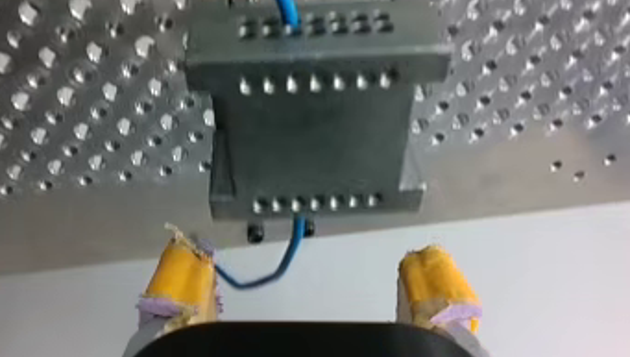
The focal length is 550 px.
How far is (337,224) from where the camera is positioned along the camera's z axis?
0.32 m

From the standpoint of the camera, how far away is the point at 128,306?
0.37 metres

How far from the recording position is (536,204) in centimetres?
33.1

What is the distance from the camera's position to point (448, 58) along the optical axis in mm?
95

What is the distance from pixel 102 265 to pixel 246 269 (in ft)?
0.28

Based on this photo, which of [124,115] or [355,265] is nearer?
[124,115]

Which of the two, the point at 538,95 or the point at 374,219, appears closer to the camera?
the point at 538,95

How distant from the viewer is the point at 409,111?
10.2 centimetres

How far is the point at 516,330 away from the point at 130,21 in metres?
0.34

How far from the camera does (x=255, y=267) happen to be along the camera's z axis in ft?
1.14

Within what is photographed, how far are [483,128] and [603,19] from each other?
0.07 metres

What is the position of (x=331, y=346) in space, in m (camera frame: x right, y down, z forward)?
(0.002, 0.024, 0.081)

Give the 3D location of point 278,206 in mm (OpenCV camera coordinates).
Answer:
(-8, 6, 117)

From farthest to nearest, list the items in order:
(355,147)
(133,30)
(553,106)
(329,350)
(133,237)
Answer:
(133,237) → (553,106) → (133,30) → (355,147) → (329,350)

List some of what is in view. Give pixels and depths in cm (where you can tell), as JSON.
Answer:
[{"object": "blue cable", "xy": [263, 280]}, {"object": "table", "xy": [24, 82], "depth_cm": 23.8}, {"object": "clip", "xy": [313, 137], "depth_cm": 10.4}]

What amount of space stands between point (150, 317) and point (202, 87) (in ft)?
0.16

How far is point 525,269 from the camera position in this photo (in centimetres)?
39.3

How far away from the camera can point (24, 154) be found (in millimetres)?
267
